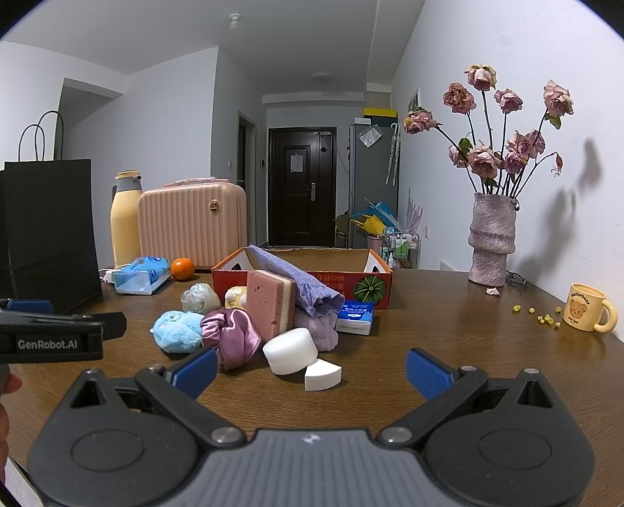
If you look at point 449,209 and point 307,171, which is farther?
point 307,171

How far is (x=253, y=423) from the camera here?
0.250 meters

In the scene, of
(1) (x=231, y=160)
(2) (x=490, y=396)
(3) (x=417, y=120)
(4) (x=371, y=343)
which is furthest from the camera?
(1) (x=231, y=160)

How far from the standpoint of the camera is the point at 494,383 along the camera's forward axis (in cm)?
7.8

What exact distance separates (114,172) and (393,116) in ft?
11.270

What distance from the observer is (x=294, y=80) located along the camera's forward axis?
352.5cm

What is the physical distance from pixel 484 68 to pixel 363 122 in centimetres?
278.0

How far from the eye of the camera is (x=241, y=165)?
3871mm

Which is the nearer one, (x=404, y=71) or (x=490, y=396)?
(x=490, y=396)

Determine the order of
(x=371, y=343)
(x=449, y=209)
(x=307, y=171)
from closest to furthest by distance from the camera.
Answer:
1. (x=371, y=343)
2. (x=449, y=209)
3. (x=307, y=171)

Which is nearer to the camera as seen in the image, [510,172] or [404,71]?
[510,172]

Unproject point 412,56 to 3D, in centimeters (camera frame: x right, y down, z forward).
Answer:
(89.9, -203.7, 192.9)

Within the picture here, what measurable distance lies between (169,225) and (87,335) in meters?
0.668

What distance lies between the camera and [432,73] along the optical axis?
150.7 centimetres

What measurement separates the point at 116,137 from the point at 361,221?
3182 mm

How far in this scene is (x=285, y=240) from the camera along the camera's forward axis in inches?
202.90

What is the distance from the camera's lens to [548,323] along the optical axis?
1.427ft

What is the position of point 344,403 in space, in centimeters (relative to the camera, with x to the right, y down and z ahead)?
(3.3, 12.7, 28.2)

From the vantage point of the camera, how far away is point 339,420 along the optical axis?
0.257 m

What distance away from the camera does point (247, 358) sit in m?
0.336

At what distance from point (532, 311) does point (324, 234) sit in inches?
184.10

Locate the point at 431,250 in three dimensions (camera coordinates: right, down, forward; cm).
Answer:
(81.0, -20.8, 186.3)

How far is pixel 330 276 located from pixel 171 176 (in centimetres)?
298.3
